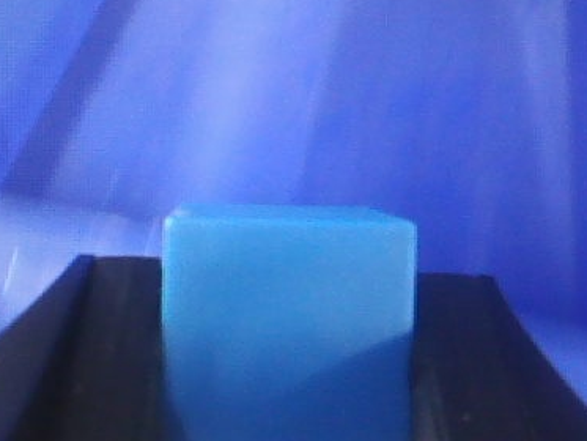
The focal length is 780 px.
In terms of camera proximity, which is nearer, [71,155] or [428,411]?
[428,411]

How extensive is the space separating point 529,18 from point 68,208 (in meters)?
0.340

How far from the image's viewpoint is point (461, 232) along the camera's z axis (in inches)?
17.05

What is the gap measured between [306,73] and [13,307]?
31.7 cm

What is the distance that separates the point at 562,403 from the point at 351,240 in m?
0.030

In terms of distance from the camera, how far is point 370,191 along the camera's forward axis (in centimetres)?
44.1

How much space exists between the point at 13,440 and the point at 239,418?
0.035 meters

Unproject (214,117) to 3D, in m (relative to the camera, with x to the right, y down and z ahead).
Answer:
(-0.047, -0.061, 0.458)

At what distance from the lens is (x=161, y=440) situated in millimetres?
101

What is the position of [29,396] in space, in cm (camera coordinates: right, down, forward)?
(-2.7, 1.8, 7.9)

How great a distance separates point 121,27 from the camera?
0.489 m

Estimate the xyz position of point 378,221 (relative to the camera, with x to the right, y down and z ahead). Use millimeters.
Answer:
(11, 0, 102)

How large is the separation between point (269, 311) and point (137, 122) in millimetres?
364

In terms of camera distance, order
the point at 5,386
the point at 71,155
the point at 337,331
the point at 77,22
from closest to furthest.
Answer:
the point at 5,386
the point at 337,331
the point at 71,155
the point at 77,22

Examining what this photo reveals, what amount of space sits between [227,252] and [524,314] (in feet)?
1.099

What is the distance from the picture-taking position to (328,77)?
0.488m

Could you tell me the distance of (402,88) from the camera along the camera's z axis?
0.490 metres

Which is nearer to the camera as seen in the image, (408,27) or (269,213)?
(269,213)

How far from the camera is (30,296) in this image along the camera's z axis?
0.202 metres

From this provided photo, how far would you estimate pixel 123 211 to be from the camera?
41.2cm

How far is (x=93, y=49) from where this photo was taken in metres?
0.474

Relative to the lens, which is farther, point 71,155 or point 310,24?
point 310,24

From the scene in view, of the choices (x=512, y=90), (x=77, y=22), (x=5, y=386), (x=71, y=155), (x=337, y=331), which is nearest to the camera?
(x=5, y=386)
